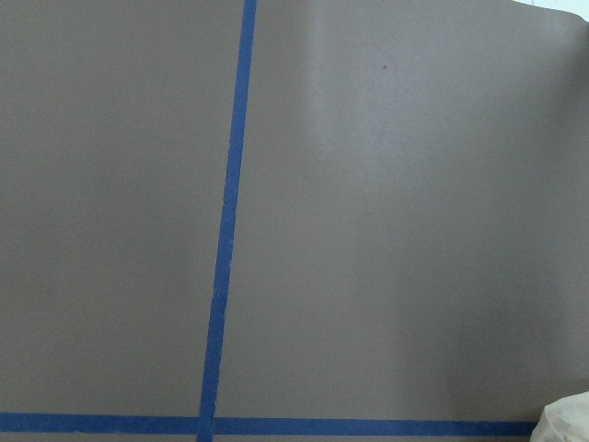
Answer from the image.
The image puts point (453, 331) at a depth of 0.32 meters.
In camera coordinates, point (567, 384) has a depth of 0.33 meters.
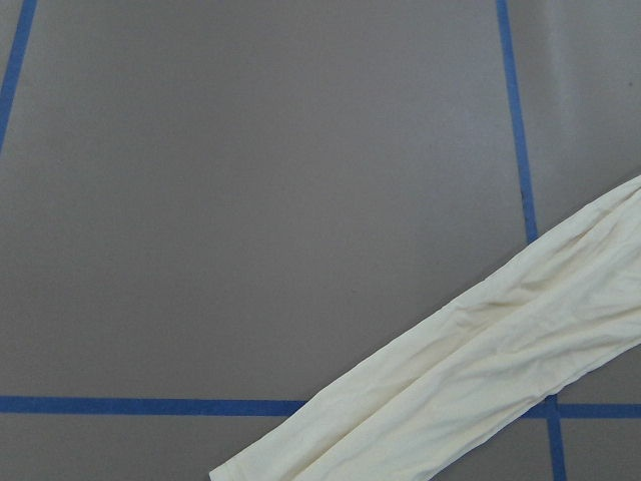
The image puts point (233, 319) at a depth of 0.32 meters.
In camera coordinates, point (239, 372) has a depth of 0.31 meters.
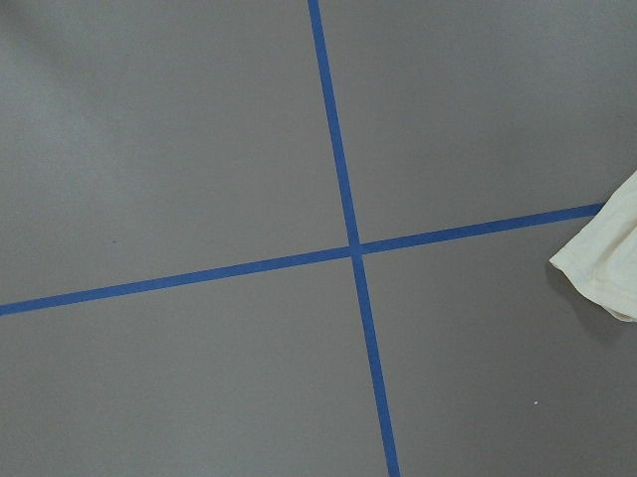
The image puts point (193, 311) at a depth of 0.43 meters.
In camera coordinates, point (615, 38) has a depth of 0.42 meters.
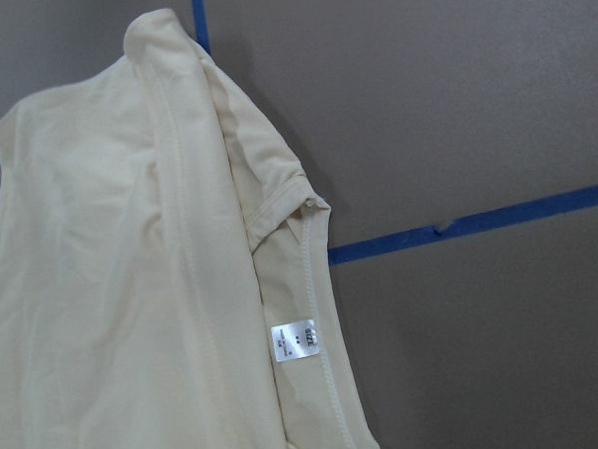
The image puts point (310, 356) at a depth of 0.27 meters.
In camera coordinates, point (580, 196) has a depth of 0.23 meters.
